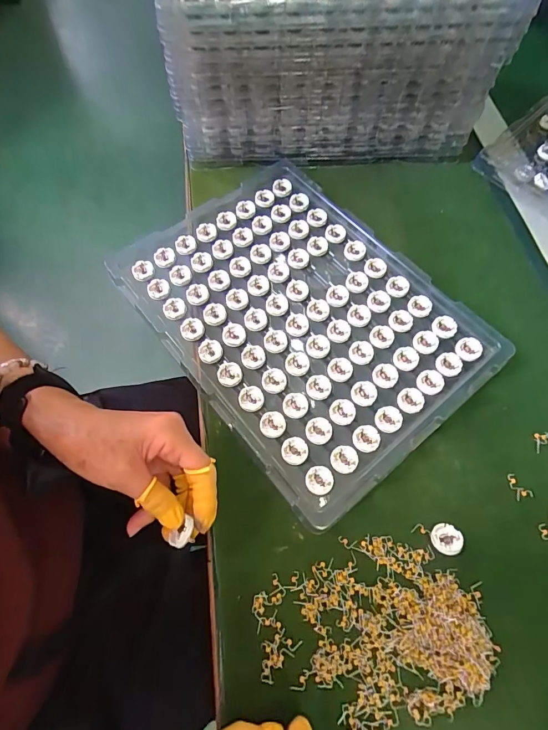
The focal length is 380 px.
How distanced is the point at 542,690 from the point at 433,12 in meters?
0.564

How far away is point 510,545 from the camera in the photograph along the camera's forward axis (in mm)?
309

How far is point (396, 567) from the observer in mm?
302

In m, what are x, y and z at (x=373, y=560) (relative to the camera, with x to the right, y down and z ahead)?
(0.079, 0.156, 0.304)

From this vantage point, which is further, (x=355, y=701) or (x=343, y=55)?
(x=343, y=55)

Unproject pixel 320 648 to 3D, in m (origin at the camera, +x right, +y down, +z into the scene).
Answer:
(0.034, 0.208, 0.280)

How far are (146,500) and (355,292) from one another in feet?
0.925

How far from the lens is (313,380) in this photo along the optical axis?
359 mm

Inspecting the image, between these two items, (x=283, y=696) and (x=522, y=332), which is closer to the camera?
(x=283, y=696)

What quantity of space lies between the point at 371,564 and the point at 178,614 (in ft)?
0.690

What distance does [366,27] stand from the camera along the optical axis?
356mm

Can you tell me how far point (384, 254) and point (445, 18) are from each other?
0.710 feet

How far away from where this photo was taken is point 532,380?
0.364 metres

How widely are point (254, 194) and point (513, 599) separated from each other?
0.473 meters

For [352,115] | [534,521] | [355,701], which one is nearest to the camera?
[355,701]

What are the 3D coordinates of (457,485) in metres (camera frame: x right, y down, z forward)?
(0.158, 0.104, 0.330)

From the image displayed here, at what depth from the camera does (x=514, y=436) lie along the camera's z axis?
0.345m

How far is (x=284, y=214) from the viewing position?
0.443 m

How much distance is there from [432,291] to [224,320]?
21.9cm

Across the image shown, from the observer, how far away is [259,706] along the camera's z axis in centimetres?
26.6

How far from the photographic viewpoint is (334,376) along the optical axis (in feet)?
1.187

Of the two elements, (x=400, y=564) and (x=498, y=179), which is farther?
(x=498, y=179)

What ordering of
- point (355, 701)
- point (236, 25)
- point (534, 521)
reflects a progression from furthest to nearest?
point (236, 25), point (534, 521), point (355, 701)
